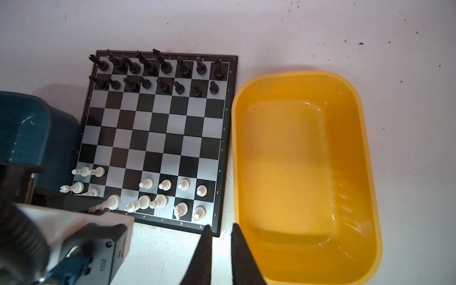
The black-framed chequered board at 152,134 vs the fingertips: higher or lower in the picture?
In the picture, the black-framed chequered board at 152,134 appears higher than the fingertips.
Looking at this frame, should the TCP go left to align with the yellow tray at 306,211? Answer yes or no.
No.
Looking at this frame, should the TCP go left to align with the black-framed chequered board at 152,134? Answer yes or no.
Yes.
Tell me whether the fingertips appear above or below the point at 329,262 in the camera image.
The fingertips appear above the point at 329,262 in the camera image.
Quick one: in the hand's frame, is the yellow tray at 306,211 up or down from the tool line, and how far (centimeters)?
Move 11.5 cm down.
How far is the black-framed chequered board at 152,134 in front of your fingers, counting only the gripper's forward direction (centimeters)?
19.5 cm from the fingertips.
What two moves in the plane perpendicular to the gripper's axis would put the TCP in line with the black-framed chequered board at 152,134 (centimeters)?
Move 11.3 cm left and 2.7 cm down.
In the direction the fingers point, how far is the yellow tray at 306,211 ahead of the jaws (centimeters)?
11.3 cm forward.
